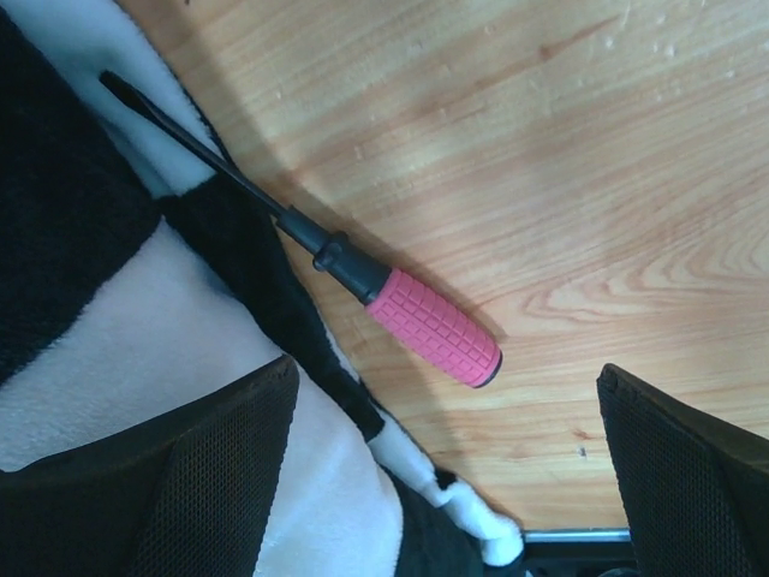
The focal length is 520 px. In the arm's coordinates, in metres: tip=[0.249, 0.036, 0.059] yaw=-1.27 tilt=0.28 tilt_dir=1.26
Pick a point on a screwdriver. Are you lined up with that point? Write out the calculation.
Screwdriver: pixel (430, 326)
Spot straight below the gripper: (477, 260)
Offset right in the picture ≈ -0.012 m
Offset up in the picture ≈ -0.019 m
Picture right, in the arm's axes = (cos(yaw), sin(yaw)) = (cos(-1.27), sin(-1.27)) = (0.296, -0.955)
Picture up, in the arm's axes = (-sin(yaw), cos(yaw)) = (0.955, 0.296)
Move = offset right × picture right + offset up × picture up = -0.012 × (0.296, -0.955) + (-0.019) × (0.955, 0.296) = (-0.022, 0.006) m
Goal = tip + move = (0.249, 0.036) + (-0.022, 0.006) = (0.227, 0.042) m
Length of the move = √((-0.022)² + 0.006²) = 0.023 m
Lined up (within 0.02 m)? 0.023 ≥ 0.02, so no
